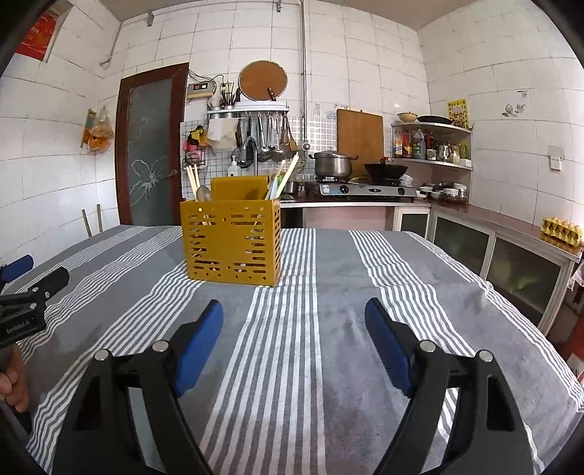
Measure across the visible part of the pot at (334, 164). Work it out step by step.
Real size ≈ 16.5 cm
Opposite edges: (332, 177), (333, 150)
Size in the image = √((333 − 332)² + (177 − 150)²) = 27 px
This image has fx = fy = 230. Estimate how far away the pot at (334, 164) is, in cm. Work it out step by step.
Depth = focal length × real size / size in the image = 230 × 16.5 / 27 = 140.6 cm
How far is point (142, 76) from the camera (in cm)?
116.7
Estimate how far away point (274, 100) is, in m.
1.45
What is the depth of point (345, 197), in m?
1.27
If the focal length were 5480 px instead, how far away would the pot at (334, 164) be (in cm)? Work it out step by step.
Depth = focal length × real size / size in the image = 5480 × 16.5 / 27 = 3348.9 cm
